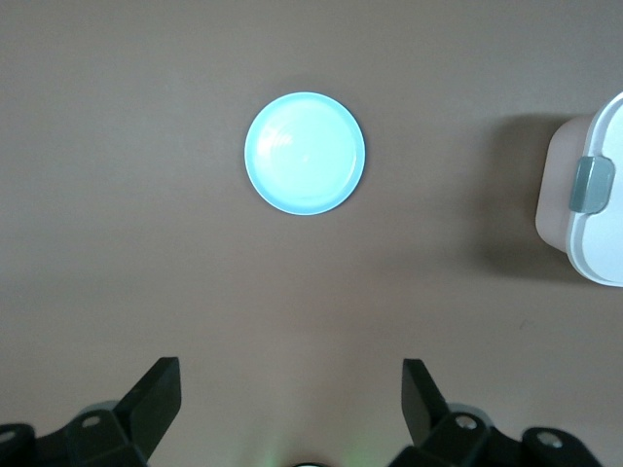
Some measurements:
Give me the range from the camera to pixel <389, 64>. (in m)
Roughly 0.565 m
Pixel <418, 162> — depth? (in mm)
Roughly 591 mm
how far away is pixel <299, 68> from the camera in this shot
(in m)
Roughly 0.573 m
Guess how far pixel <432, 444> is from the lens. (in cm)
Roughly 9.4 cm
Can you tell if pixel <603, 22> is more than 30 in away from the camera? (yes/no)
No
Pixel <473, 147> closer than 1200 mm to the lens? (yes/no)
Yes
